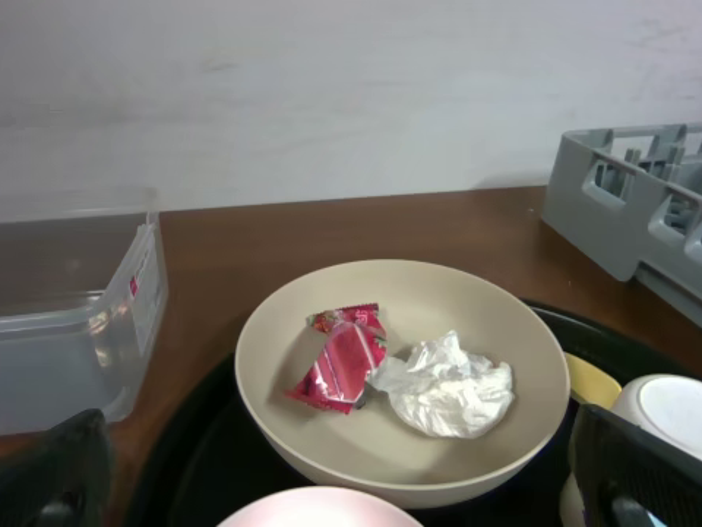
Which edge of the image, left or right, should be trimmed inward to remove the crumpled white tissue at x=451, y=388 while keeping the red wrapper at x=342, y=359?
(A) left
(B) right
B

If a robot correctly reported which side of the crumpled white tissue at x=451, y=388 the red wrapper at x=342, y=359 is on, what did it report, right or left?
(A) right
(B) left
B

